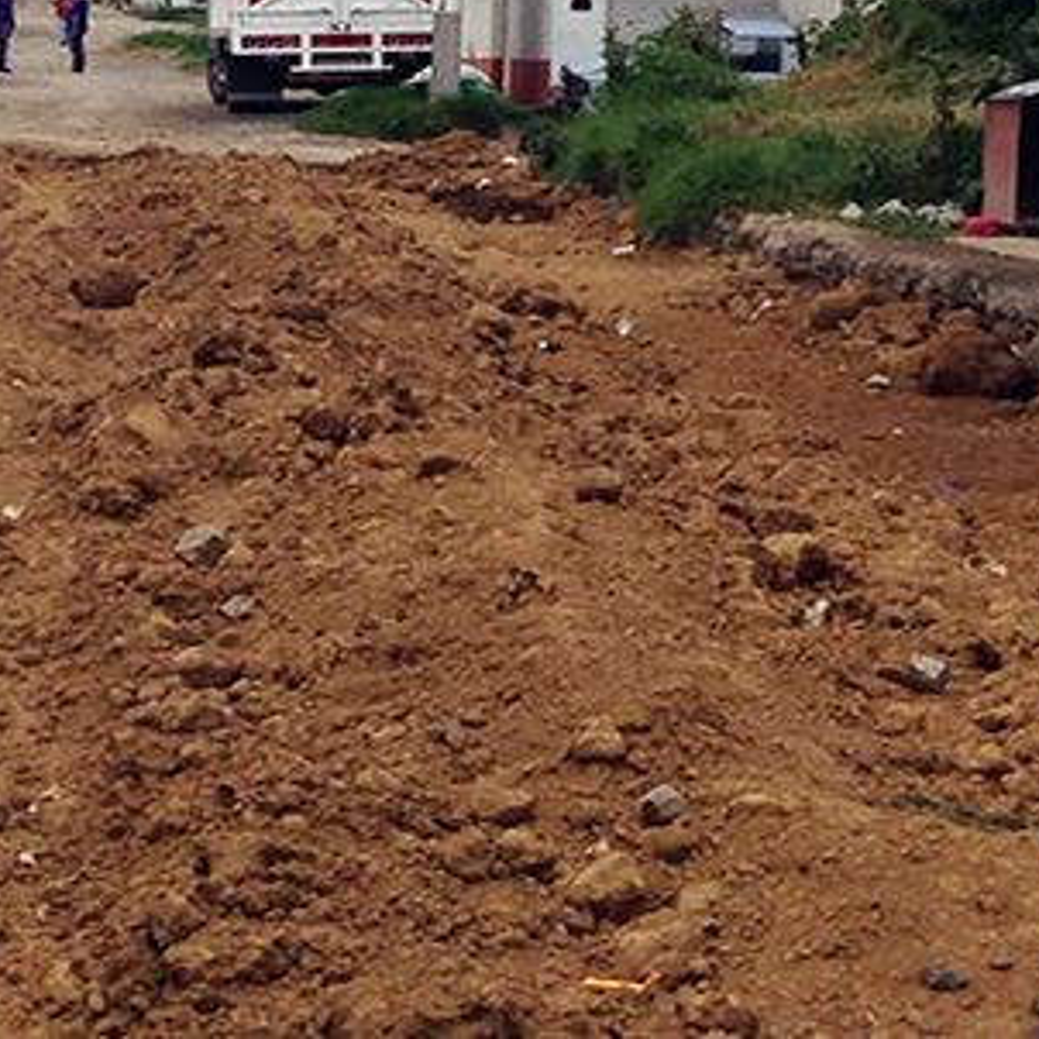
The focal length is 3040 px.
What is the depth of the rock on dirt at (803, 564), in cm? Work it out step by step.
Edges: (755, 560), (840, 560)
Actual span ≈ 25.4 cm
Span in pixels = 840 − 755 = 85 px
Distance from the camera = focal length × actual span / span in pixels = 3040 × 25.4 / 85 = 908.4 cm
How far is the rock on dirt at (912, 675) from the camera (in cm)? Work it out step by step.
Edges: (882, 671), (949, 680)
Actual span ≈ 17.7 cm
Span in pixels = √((949 − 882)² + (680 − 671)²) = 68 px
Distance from the camera = focal length × actual span / span in pixels = 3040 × 17.7 / 68 = 791.3 cm
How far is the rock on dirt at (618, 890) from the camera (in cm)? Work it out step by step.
Edges: (562, 890), (662, 890)
Actual span ≈ 20.1 cm
Span in pixels = 662 − 562 = 100 px
Distance from the camera = focal length × actual span / span in pixels = 3040 × 20.1 / 100 = 611.0 cm
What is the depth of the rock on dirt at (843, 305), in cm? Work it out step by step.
Edges: (808, 327), (872, 290)
Actual span ≈ 38.1 cm
Span in pixels = √((872 − 808)² + (327 − 290)²) = 74 px
Distance from the camera = focal length × actual span / span in pixels = 3040 × 38.1 / 74 = 1565.2 cm
